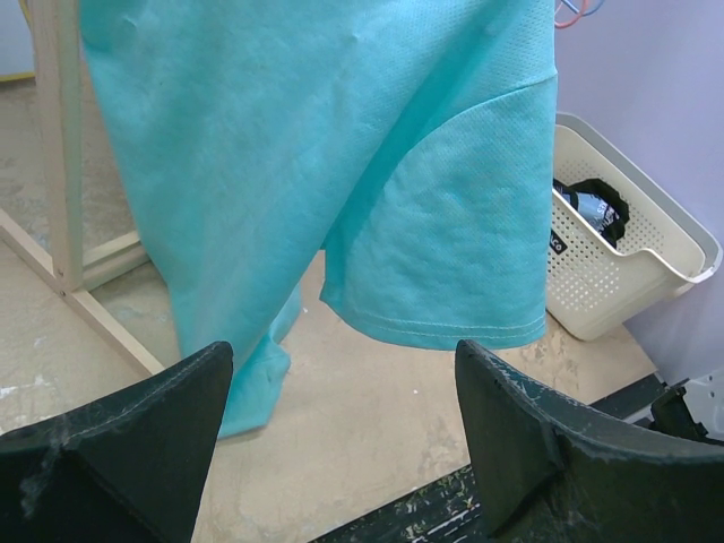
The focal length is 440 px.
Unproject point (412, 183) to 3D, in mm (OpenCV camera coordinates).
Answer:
(22, -44, 213)

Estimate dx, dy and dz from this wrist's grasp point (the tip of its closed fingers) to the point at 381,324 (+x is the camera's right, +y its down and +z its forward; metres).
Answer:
(0.016, 0.003, 0.102)

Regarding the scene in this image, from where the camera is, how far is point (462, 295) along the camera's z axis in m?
0.226

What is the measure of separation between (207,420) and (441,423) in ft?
1.438

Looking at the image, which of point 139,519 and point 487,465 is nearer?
point 139,519

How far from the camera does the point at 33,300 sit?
406 mm

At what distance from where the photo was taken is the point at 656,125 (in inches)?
31.91

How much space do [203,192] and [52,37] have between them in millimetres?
132

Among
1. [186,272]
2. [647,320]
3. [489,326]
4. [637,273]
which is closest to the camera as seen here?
[489,326]

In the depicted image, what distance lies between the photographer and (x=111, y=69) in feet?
1.168

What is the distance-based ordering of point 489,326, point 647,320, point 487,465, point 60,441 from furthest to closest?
point 647,320, point 489,326, point 487,465, point 60,441

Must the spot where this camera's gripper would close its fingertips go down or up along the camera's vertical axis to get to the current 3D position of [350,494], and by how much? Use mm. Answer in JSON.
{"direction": "down", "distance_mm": 187}

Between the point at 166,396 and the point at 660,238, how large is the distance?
923 millimetres

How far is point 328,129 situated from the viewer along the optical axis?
21.5 cm

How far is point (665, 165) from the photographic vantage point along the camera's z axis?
0.806 meters

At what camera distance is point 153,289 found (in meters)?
0.466

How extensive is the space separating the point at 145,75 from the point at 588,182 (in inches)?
30.59

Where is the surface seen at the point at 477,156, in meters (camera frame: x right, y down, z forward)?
(0.048, -0.052, 0.192)

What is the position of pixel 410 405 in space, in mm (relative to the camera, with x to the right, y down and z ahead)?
(50, 152, 515)

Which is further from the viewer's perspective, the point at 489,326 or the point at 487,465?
the point at 489,326

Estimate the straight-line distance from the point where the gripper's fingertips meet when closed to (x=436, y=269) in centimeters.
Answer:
9.2

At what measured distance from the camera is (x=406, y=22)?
0.180 m

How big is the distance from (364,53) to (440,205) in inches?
2.99

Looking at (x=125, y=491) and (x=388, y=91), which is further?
(x=388, y=91)

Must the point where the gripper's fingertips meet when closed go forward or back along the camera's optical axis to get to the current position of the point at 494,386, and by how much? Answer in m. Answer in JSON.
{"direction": "back", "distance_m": 0.045}

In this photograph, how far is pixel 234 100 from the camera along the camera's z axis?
278 millimetres

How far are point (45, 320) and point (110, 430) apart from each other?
0.409 m
